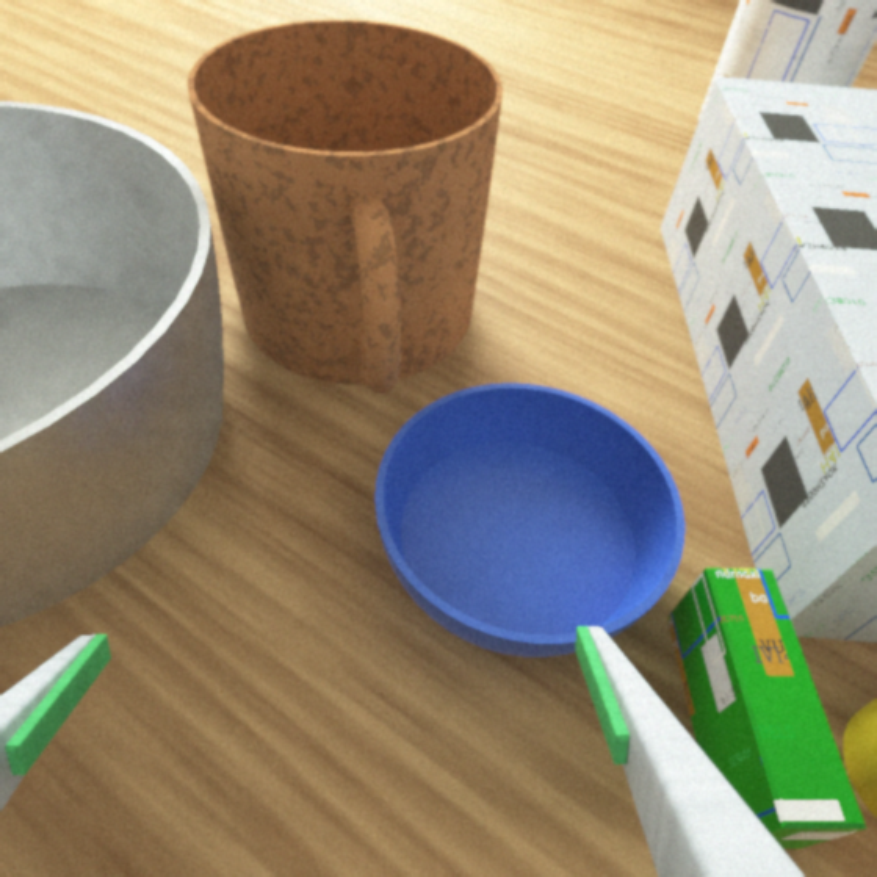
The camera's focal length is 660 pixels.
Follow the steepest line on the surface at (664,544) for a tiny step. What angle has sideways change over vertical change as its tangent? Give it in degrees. Roughly 9 degrees.
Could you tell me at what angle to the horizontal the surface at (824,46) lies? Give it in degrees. Roughly 90 degrees.
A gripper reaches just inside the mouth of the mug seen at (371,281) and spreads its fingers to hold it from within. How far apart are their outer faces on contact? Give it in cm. Roughly 9 cm.
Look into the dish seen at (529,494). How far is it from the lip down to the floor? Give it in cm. Roughly 2 cm.
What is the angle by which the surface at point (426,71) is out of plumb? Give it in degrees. Roughly 0 degrees.
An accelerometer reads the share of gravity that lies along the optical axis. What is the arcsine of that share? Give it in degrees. Roughly 51 degrees.
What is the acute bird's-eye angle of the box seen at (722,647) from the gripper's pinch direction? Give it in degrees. Roughly 89 degrees.
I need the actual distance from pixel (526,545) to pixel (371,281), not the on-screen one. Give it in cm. Roughly 9 cm.
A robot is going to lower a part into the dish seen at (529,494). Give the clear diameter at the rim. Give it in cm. Roughly 8 cm.
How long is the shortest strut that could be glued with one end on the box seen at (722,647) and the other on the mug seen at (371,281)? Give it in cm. Roughly 9 cm.
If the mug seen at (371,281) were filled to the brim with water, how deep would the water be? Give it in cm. Roughly 8 cm.
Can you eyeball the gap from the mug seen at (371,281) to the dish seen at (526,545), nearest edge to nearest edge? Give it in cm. Roughly 1 cm.
